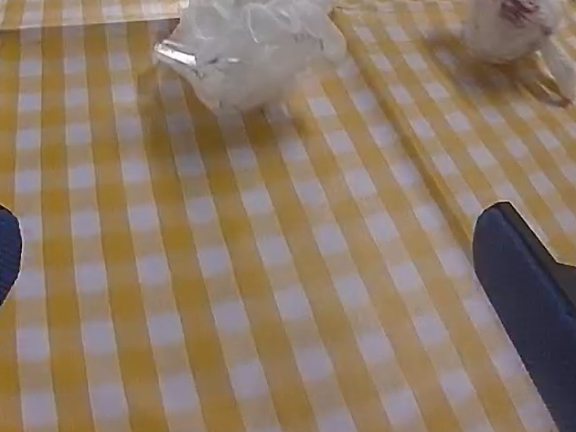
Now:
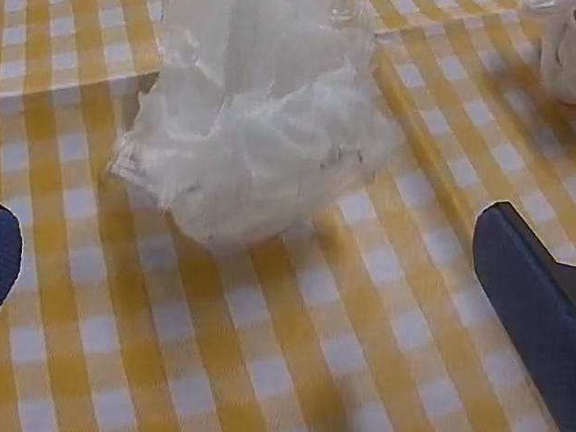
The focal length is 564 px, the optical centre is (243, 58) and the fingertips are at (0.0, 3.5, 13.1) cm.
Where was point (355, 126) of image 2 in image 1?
[318, 24]
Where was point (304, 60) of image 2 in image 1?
out of view
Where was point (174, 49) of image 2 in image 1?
out of view
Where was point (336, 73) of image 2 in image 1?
out of view
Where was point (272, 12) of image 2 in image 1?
out of view
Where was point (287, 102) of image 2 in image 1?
[277, 0]
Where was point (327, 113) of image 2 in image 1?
[300, 10]
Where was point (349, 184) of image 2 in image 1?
[315, 87]
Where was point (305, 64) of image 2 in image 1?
out of view
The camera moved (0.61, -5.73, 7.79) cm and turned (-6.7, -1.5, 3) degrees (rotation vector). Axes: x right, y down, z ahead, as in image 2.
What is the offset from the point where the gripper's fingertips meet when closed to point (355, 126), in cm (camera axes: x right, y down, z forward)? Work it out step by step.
Match in image 1: (318, 24)
Lens distortion: small
Without the rotation = (318, 24) rotated by (6.7, 1.5, -3) degrees = (331, -48)
Disparity in y = -48 - 126 = -174 px
Pixels from centre = -48 - 58 = -106 px
Depth = (focal length · move down - pixels from centre · move ahead) / disparity = (564 · (-5.73) - (-106) · 7.79) / (-174) = (-3231.72 - (-825.74)) / (-174) = -2405.98 / (-174) = 13.8 cm
Right of the camera = (x - centre x) · depth / focal length = (355 - 243) · 13.8 / 564 = 2.7 cm
Down from the camera = (y - centre y) · depth / focal length = (126 - 58) · 13.8 / 564 = 1.7 cm
From the fingertips = (right, down, depth) - fingertips = (2.7, 1.7, 13.8) - (0.0, 3.5, 13.1) = (2.7, -1.8, 0.7) cm
Between the fingers? maybe
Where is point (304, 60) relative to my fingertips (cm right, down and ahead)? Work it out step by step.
Match in image 1: out of view, so can't triangulate
Estimated depth ≈ 15.2 cm
Right of the camera = (x - centre x) · depth / focal length = (304 - 243) · 15.2 / 564 = 1.6 cm
Down from the camera = (y - centre y) · depth / focal length = (60 - 58) · 15.2 / 564 = 0.1 cm
From the fingertips = (right, down, depth) - fingertips = (1.6, 0.1, 15.2) - (0.0, 3.5, 13.1) = (1.6, -3.4, 2.1) cm
Between the fingers? no
